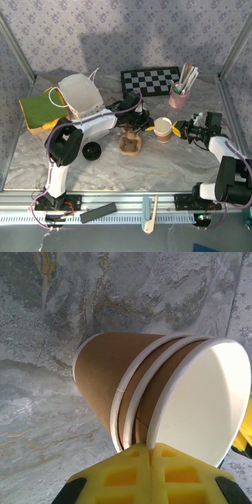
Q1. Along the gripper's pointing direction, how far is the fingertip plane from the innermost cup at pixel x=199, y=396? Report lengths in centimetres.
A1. 4

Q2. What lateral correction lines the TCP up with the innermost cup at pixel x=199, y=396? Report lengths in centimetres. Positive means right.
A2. 3

